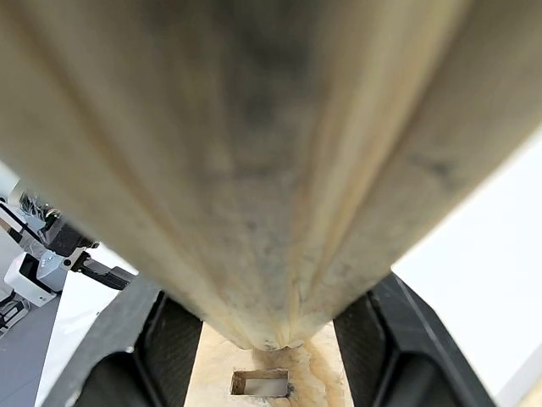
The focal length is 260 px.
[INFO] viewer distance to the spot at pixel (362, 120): 4.2 centimetres
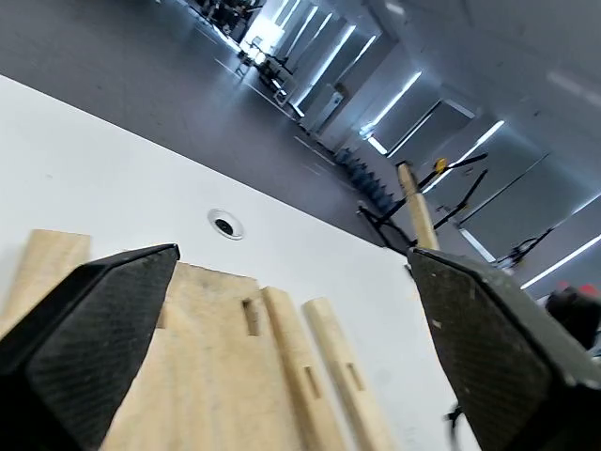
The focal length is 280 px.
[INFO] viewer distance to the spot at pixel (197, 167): 46.2 centimetres
